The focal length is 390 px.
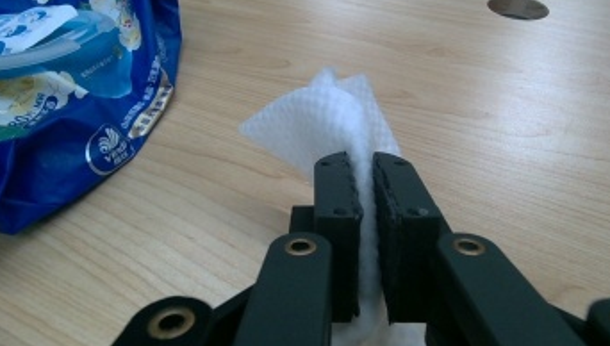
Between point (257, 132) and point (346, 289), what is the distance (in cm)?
9.4

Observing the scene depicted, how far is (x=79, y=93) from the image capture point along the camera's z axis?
0.654ft

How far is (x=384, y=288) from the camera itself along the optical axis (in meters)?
0.084

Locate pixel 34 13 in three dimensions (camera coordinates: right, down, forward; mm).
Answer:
(-155, -92, 229)

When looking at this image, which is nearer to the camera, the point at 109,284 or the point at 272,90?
the point at 109,284

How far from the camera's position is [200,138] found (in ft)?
0.723

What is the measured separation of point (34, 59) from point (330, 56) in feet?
0.567

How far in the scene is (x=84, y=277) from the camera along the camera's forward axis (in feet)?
0.542

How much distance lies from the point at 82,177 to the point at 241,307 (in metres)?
0.157

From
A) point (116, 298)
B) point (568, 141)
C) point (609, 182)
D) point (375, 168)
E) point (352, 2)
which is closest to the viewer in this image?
point (375, 168)

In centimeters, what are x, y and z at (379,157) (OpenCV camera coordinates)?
(2.0, -0.4, 10.3)

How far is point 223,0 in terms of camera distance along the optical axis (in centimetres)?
34.6

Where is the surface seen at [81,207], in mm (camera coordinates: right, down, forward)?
(-106, 16, 191)

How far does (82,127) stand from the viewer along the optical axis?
0.189 metres

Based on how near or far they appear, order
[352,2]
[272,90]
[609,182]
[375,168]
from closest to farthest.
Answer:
[375,168] → [609,182] → [272,90] → [352,2]

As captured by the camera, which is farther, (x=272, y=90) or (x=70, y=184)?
(x=272, y=90)

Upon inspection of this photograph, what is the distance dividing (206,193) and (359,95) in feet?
0.321

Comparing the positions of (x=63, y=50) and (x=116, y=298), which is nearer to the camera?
(x=116, y=298)

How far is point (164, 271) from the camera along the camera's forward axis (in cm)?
16.5

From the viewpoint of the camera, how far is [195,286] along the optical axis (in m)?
0.160

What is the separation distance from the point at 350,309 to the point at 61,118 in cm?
16.6

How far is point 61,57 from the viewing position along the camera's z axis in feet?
0.675

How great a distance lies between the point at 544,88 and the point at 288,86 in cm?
16.5
